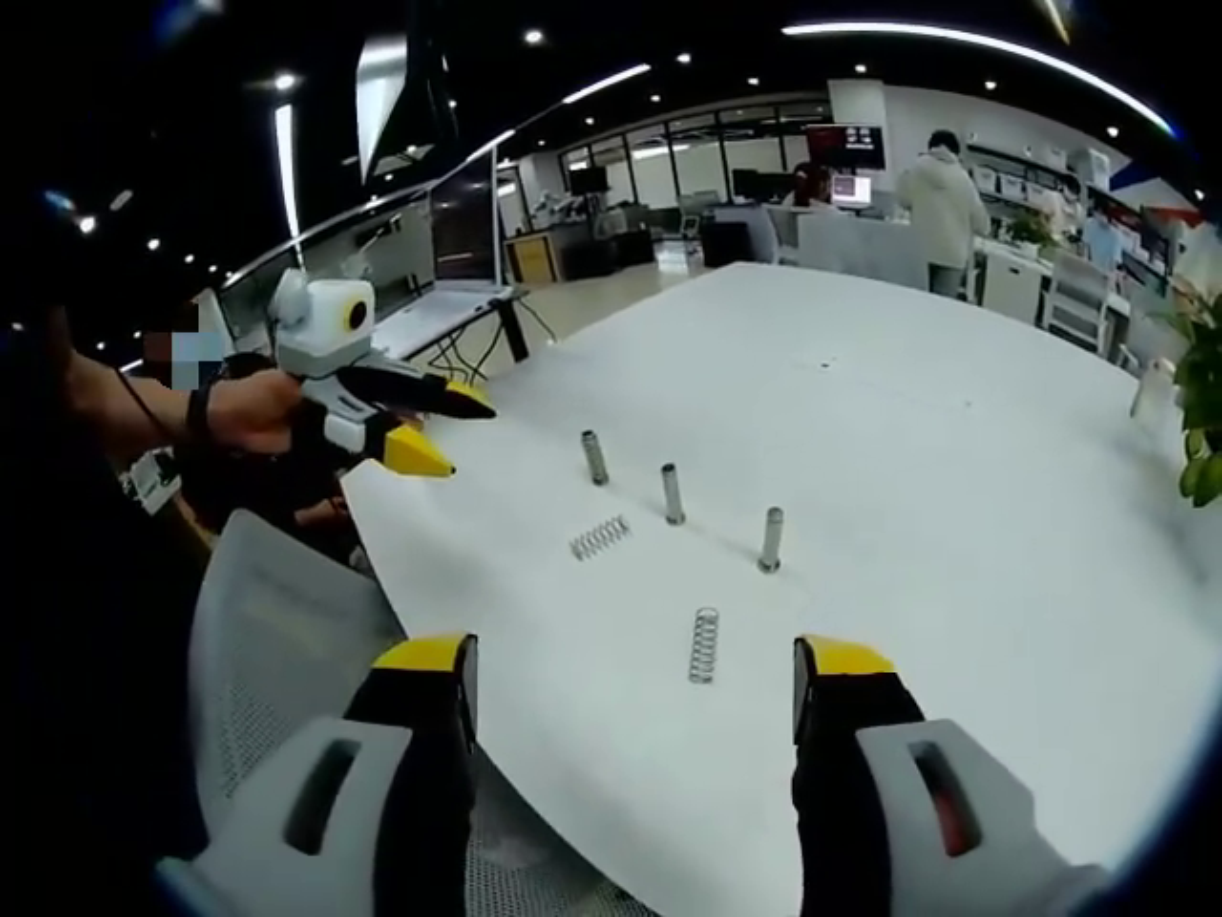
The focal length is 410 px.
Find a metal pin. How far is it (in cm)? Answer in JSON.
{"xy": [770, 558], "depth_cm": 28.1}
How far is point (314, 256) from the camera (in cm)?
384.9
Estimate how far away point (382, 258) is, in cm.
436.1
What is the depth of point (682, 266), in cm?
450.2
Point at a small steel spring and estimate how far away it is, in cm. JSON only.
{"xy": [592, 543], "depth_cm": 34.5}
